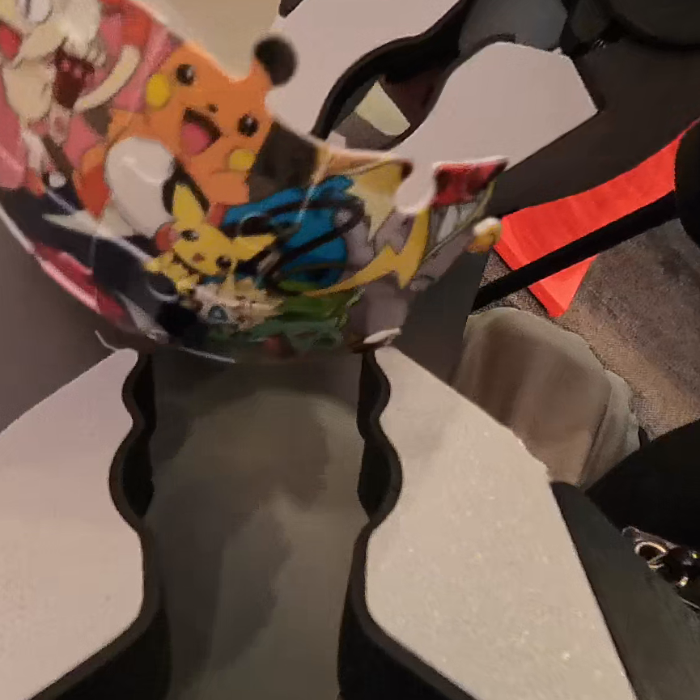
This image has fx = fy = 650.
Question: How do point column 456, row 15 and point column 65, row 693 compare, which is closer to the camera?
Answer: Point column 65, row 693.

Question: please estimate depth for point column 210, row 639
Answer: 14.1 centimetres.

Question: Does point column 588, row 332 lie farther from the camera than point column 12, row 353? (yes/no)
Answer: Yes.

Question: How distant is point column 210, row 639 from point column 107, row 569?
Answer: 8.1 centimetres.

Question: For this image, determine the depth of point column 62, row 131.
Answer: 8.2 centimetres.

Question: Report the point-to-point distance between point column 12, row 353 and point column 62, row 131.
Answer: 7.7 centimetres.

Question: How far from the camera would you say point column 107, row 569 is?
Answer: 7.2 centimetres.

